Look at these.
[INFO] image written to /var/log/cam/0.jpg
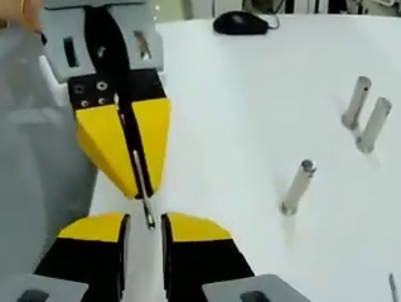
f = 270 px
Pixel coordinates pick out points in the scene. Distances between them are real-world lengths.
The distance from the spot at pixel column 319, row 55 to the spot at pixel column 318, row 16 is 8.0 inches.
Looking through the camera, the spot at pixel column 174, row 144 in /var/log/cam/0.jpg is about 11.8 inches away.
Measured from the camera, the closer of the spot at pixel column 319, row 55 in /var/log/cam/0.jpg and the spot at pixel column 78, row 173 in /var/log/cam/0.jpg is the spot at pixel column 78, row 173 in /var/log/cam/0.jpg.
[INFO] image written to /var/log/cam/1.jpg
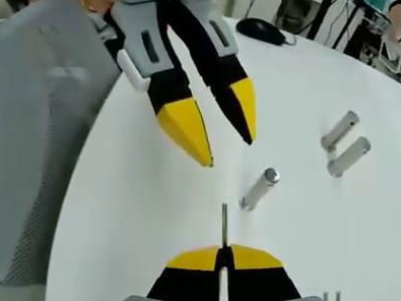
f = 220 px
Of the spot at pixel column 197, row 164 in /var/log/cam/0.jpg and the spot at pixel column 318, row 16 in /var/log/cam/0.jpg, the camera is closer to the spot at pixel column 197, row 164 in /var/log/cam/0.jpg.
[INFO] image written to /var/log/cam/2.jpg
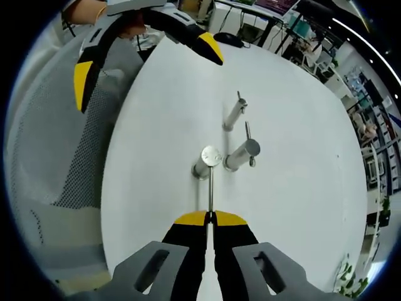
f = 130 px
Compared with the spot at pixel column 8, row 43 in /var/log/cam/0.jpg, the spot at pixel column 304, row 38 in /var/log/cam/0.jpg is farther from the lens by 10.4 inches.
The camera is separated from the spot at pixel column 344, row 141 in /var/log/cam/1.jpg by 10.8 inches.
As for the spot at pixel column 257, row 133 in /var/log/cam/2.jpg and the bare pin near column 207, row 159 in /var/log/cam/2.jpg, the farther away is the spot at pixel column 257, row 133 in /var/log/cam/2.jpg.
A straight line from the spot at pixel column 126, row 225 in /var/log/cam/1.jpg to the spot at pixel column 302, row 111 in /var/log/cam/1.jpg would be 11.1 inches long.
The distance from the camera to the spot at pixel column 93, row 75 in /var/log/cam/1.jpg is 10.2 inches.
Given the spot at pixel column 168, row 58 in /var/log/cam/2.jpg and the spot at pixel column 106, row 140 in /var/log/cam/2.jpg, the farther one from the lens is the spot at pixel column 168, row 58 in /var/log/cam/2.jpg.
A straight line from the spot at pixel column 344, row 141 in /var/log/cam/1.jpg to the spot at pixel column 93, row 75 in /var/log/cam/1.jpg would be 14.8 inches long.
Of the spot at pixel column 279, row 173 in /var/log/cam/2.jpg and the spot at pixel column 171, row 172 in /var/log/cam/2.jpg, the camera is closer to the spot at pixel column 171, row 172 in /var/log/cam/2.jpg.
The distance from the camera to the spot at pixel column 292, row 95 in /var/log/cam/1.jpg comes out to 12.3 inches.
